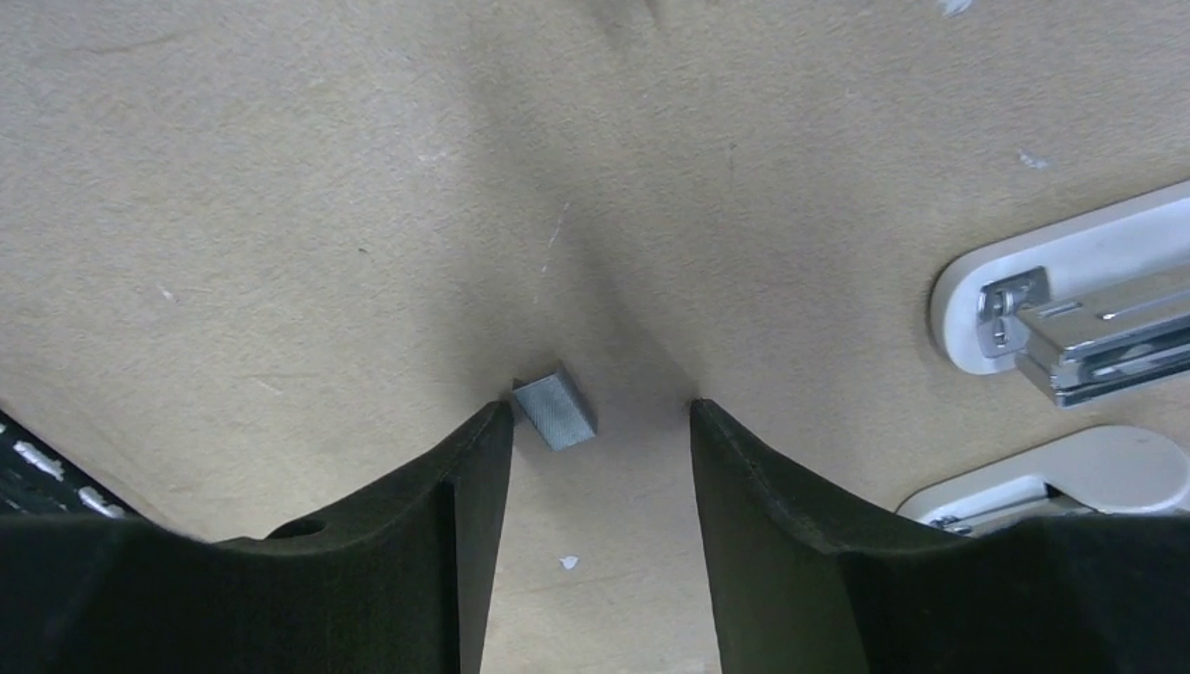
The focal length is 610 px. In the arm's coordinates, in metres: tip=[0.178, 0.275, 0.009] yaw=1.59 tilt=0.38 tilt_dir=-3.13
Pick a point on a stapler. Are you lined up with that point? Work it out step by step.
Stapler: at (1067, 316)
Spot straight below the gripper: (599, 404)
Gap right in the picture ≈ 0.091 m
Gap up in the picture ≈ 0.033 m
Picture right, in the arm's axes = (cos(yaw), sin(yaw)) = (cos(1.59), sin(1.59)) = (-0.019, 1.000)
Picture up, in the arm's axes = (-sin(yaw), cos(yaw)) = (-1.000, -0.019)
Move = gap right × picture right + gap up × picture up = 0.091 × (-0.019, 1.000) + 0.033 × (-1.000, -0.019) = (-0.035, 0.090) m
Goal = tip + move = (0.178, 0.275) + (-0.035, 0.090) = (0.143, 0.365) m
Distance to move = √((-0.035)² + 0.090²) = 0.097 m
Lined up (within 0.02 m)? 0.097 ≥ 0.02, so no
